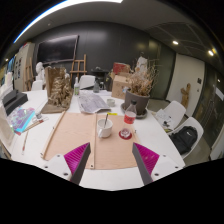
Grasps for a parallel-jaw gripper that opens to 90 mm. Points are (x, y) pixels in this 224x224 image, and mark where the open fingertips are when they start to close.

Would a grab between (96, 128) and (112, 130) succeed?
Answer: Yes

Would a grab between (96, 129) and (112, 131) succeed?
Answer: Yes

